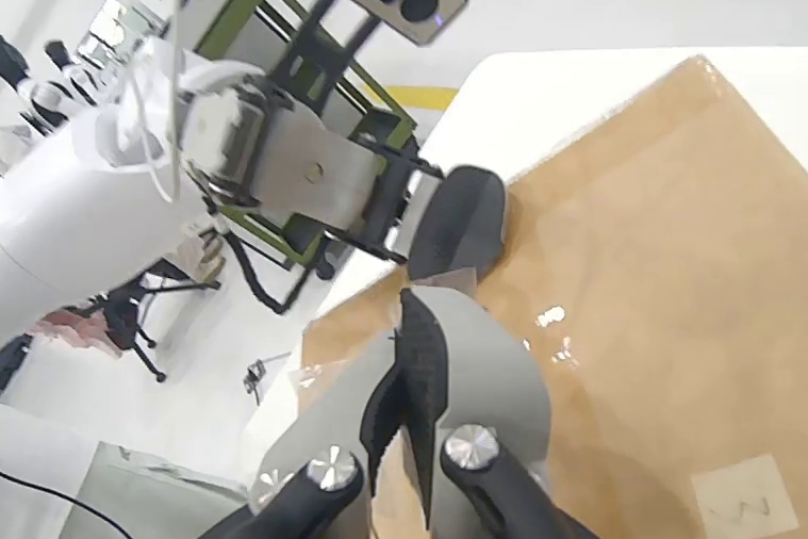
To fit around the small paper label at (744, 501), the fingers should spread 2 centimetres.
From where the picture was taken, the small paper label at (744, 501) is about 12 centimetres away.
